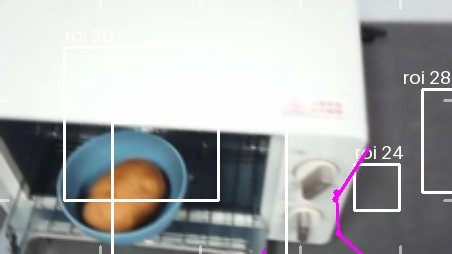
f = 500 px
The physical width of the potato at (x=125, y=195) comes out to 5.8 cm.
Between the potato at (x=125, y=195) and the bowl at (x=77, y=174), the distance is 6.6 cm.
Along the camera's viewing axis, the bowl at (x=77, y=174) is 49.1 cm out.
